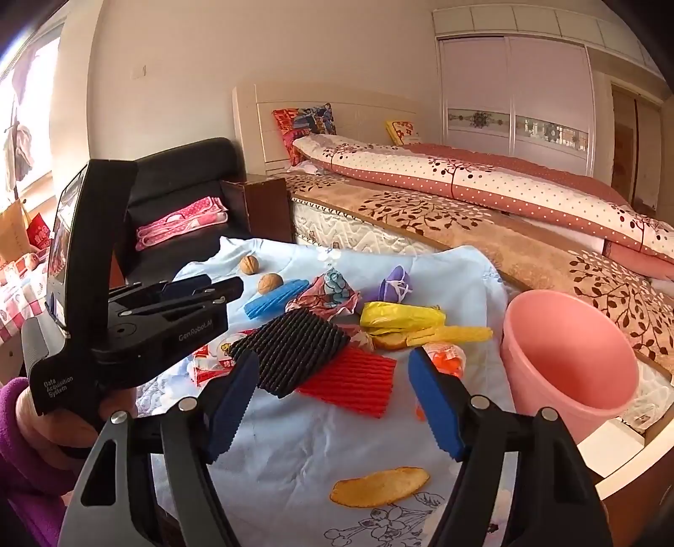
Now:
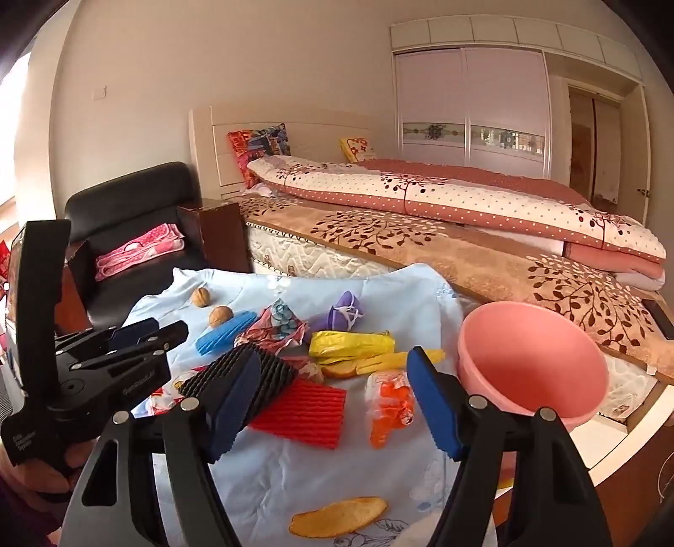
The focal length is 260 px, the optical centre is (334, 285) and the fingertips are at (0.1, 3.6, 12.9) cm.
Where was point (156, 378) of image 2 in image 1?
[213, 328]
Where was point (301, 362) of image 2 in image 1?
[353, 330]
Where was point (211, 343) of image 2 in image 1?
[261, 308]
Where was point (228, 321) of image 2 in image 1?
[278, 288]
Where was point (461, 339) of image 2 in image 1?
[507, 322]
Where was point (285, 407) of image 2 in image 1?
[335, 373]
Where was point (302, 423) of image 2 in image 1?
[351, 390]
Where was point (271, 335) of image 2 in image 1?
[323, 303]
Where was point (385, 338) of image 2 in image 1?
[436, 312]
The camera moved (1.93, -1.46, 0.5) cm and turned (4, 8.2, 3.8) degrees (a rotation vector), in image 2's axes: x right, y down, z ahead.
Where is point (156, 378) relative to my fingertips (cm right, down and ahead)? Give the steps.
Match in image 1: (213, 328)
Lens distortion: too large to triangulate
Depth by eye: about 11.4 cm
Right of the camera: about -10.0 cm
Down from the camera: about 5.2 cm
Offset = (right, down, depth) - fingertips = (-10.0, 5.2, 11.4) - (0.1, 3.6, 12.9) = (-10.1, 1.6, -1.5) cm
Would closing now pinch that exact spot? no
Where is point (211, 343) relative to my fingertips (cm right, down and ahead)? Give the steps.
Match in image 1: (261, 308)
Lens distortion: too large to triangulate
Depth by eye: about 28.2 cm
Right of the camera: about -14.8 cm
Down from the camera: about 7.0 cm
Offset = (right, down, depth) - fingertips = (-14.8, 7.0, 28.2) - (0.1, 3.6, 12.9) = (-14.9, 3.4, 15.3) cm
Would closing now pinch that exact spot? no
